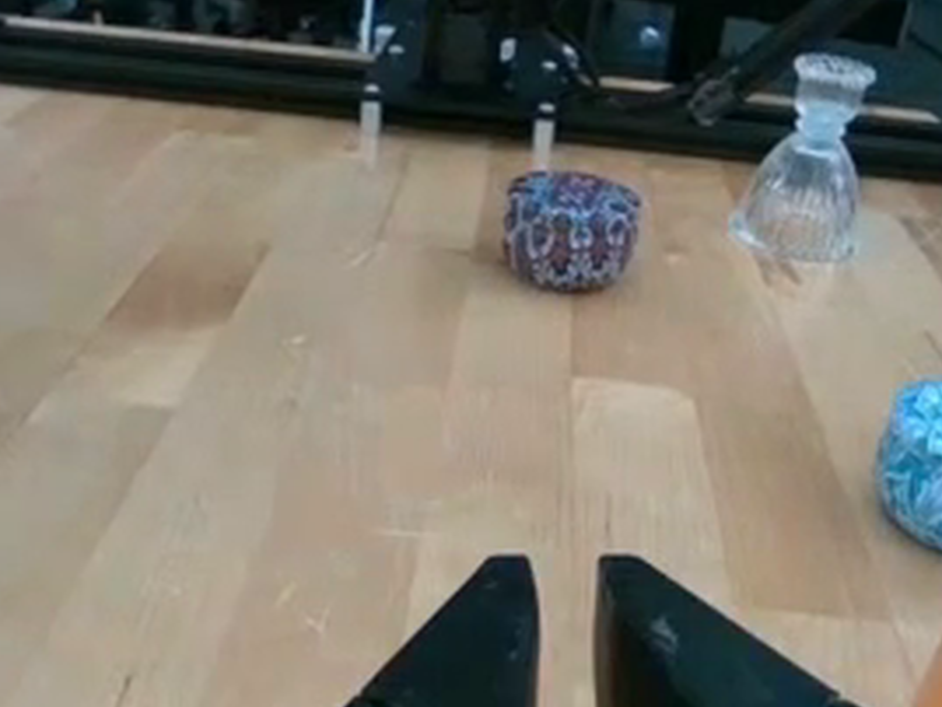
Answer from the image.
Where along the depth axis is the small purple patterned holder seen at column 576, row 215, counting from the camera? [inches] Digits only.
19.9
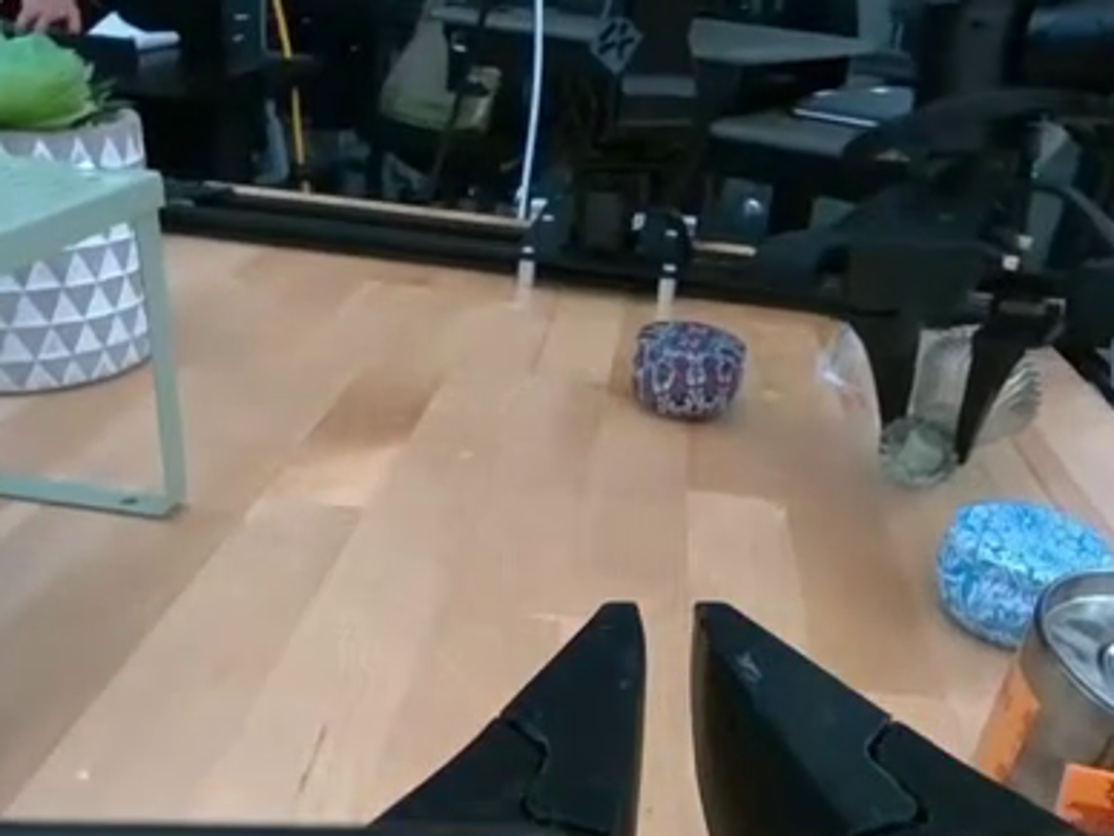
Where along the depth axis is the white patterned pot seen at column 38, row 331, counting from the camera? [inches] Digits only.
18.3
